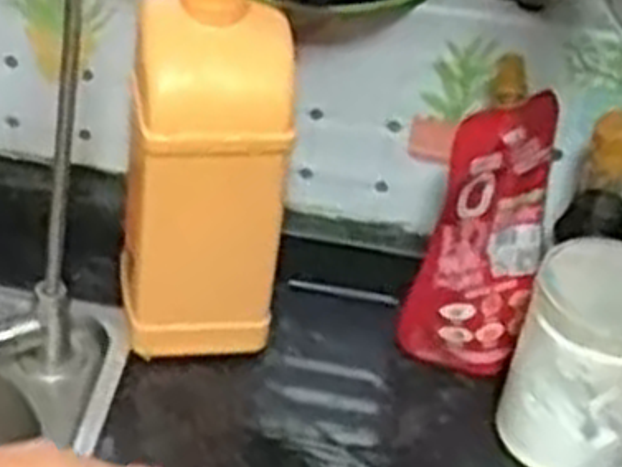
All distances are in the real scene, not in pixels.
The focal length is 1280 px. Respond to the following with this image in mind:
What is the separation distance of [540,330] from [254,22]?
0.772ft

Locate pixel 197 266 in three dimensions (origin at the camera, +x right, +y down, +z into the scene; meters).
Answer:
(-0.068, 0.020, 0.759)

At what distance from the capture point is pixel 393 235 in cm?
85.4

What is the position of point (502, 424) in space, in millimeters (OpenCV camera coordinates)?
(112, 113, 769)

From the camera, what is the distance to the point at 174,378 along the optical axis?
30.91 inches

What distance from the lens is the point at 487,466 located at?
76.4 centimetres

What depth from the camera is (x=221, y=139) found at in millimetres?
703

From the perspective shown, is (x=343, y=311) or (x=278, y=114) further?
(x=343, y=311)

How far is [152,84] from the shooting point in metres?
0.701

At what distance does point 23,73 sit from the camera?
2.684 feet

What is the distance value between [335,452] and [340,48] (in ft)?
0.797

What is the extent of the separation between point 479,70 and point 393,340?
0.184 m

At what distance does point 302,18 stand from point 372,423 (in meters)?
0.251

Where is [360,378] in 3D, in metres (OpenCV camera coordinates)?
(0.031, 0.092, 0.818)

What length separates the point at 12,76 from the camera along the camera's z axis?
0.819m

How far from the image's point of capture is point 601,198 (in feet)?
2.501

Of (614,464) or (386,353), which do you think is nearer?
(614,464)

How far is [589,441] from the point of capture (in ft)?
2.452

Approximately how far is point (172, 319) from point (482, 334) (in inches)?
7.64

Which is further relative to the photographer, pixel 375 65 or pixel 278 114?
pixel 375 65
